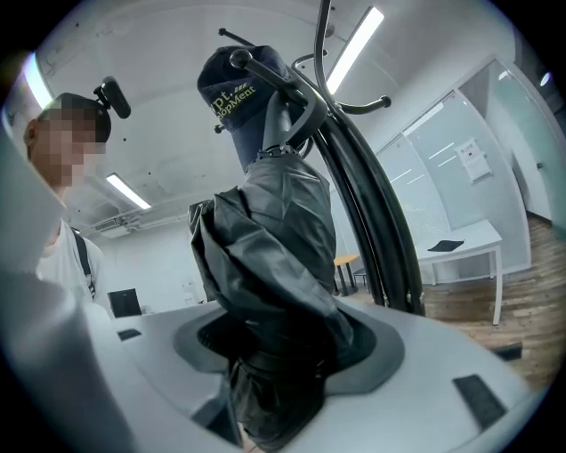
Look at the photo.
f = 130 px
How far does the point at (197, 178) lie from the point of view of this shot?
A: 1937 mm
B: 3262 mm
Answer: B: 3262 mm
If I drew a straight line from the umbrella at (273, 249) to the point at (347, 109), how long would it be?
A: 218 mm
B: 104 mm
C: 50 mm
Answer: A: 218 mm
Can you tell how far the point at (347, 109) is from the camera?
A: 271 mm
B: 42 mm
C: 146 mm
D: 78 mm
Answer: C: 146 mm
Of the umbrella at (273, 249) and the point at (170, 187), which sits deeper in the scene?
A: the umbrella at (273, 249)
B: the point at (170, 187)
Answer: B: the point at (170, 187)
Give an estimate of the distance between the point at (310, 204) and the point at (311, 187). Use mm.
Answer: 15 mm
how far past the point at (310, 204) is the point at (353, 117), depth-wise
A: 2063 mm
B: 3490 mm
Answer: A: 2063 mm
